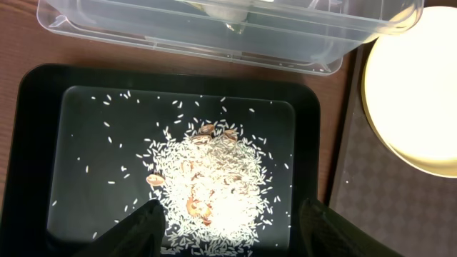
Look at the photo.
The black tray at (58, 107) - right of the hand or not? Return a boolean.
false
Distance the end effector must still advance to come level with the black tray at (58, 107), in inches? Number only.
5.9
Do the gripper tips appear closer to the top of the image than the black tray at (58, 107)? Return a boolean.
false
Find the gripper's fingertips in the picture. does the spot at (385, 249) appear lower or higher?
lower
